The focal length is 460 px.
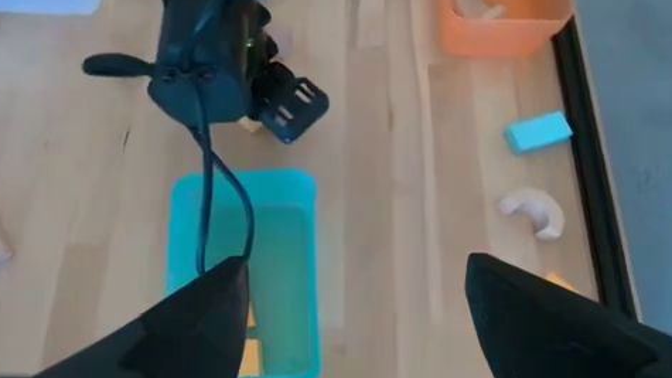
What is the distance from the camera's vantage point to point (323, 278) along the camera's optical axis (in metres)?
0.445

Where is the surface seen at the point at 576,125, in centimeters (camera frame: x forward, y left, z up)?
(50.3, -25.8, 6.8)

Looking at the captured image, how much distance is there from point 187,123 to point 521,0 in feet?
1.497

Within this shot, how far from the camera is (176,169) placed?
1.586ft

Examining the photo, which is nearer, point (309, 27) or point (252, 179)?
point (252, 179)

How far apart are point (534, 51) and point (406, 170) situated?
20.9cm

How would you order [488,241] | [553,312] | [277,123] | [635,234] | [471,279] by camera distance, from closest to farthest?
[553,312] → [471,279] → [277,123] → [488,241] → [635,234]

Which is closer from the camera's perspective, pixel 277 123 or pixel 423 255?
pixel 277 123

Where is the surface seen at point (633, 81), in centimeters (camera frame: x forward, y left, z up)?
(147.9, -93.2, 33.6)

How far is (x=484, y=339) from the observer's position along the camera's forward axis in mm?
98

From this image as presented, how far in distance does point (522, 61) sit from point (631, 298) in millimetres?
279

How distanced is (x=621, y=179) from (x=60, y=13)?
1430 millimetres

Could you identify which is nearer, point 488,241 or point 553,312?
point 553,312

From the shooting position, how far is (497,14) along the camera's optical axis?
1.756 ft

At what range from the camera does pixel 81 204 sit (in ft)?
1.526

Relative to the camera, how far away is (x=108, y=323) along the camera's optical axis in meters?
0.423

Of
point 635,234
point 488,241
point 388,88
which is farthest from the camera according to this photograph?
point 635,234

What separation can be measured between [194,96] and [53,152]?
0.953 ft

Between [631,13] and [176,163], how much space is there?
1.685 meters

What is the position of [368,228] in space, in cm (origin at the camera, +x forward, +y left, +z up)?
(46.4, -3.2, -4.0)

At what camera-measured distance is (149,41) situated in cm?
54.2

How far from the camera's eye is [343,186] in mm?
481

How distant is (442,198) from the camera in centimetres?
47.8
